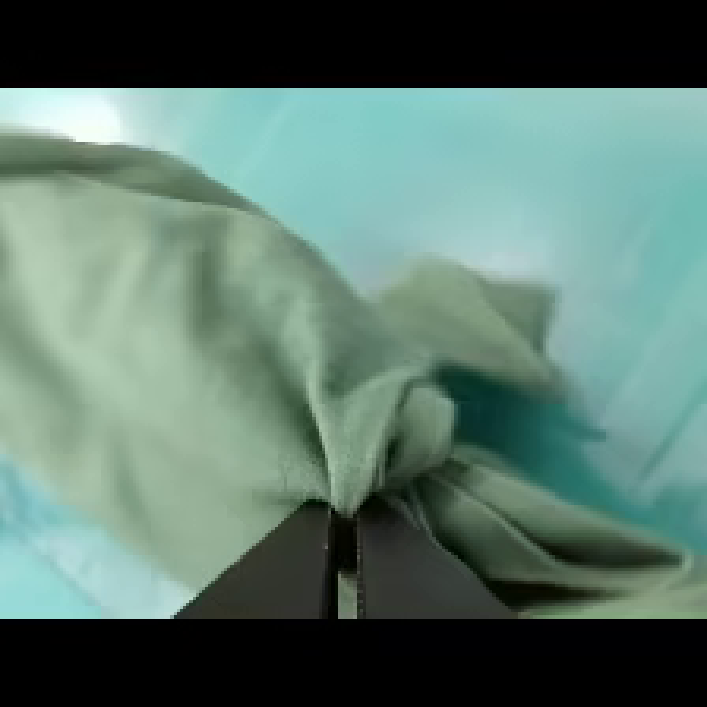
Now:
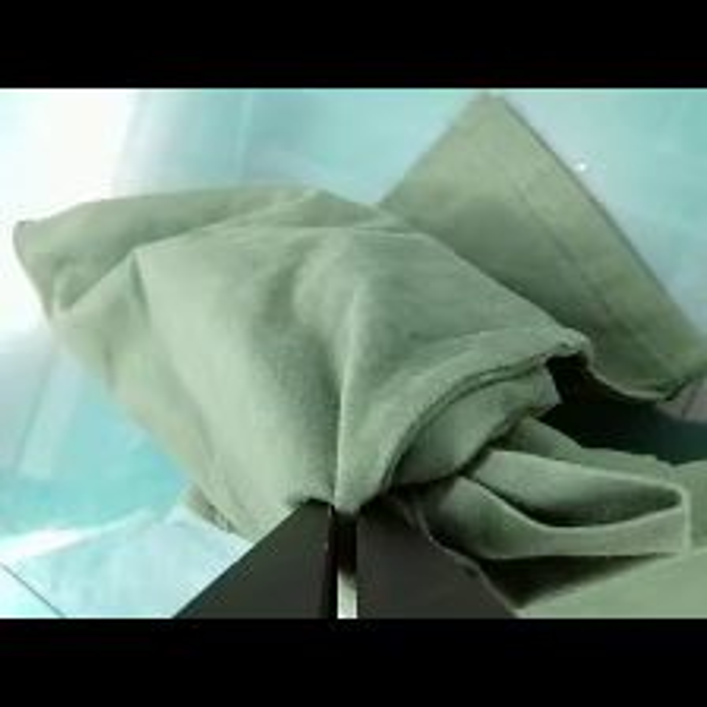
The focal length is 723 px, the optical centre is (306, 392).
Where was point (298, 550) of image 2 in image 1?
on the gripper
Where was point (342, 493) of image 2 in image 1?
moved
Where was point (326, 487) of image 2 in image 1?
moved
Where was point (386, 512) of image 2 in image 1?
on the gripper
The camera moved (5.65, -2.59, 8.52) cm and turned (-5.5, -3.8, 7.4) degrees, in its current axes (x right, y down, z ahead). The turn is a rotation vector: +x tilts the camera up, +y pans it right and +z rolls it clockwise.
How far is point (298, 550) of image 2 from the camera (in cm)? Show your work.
In image 1: it moves with the camera, so can't triangulate
Depth ~ 12.8 cm
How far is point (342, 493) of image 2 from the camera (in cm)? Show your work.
In image 1: it moved, so can't triangulate
Depth ~ 14.3 cm
